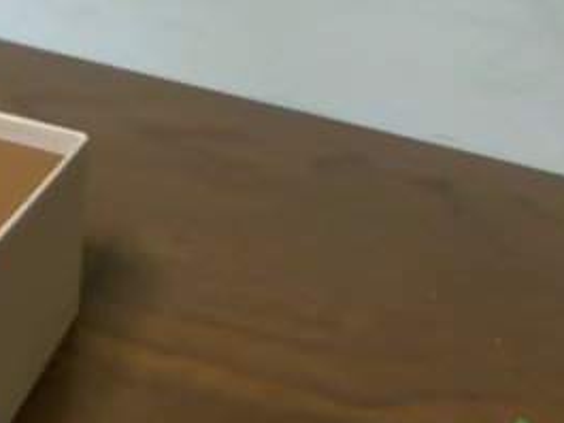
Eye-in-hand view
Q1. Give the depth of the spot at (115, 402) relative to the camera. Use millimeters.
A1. Depth: 307mm.

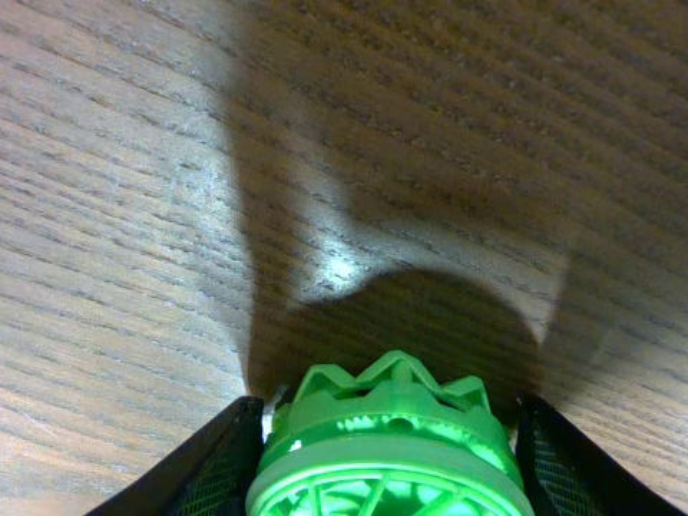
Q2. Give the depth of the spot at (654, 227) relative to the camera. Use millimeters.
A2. Depth: 69mm.

